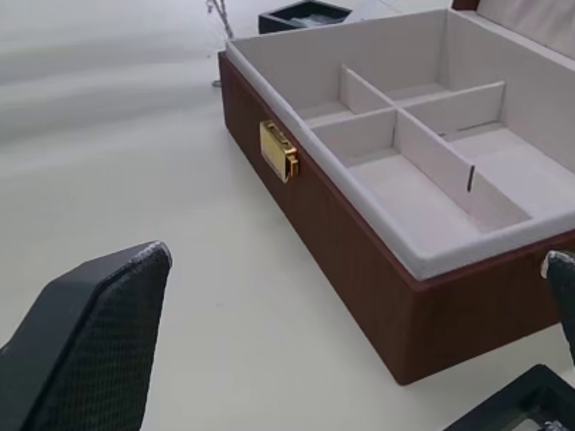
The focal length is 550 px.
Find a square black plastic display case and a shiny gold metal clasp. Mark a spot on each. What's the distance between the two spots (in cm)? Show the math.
Square black plastic display case: pixel (291, 17), depth: about 50.8 cm
Shiny gold metal clasp: pixel (279, 150), depth: about 25.0 cm
Difference in the image plane: about 15.6 cm
Depth difference = 50.8 - 25.0 = 25.8 cm
Total distance = sqrt(difference in the image plane^2 + depth difference^2) = sqrt(15.6^2 + 25.8^2) = 30.1 cm
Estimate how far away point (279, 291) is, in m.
0.245
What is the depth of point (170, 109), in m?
0.386
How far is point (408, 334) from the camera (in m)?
0.189
